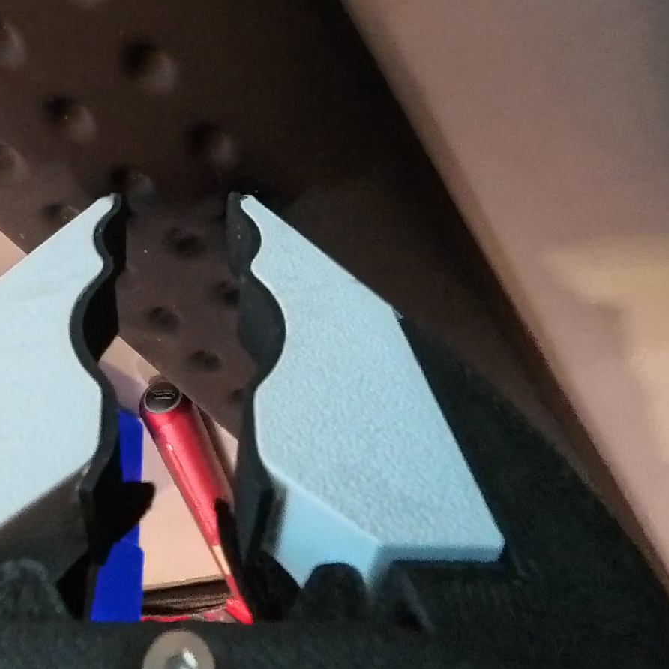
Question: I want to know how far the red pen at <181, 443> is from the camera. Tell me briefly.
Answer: Approximately 0.220 m.

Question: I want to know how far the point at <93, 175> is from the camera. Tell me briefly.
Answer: Approximately 0.128 m.

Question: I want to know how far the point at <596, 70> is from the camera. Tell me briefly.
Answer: Approximately 0.151 m.

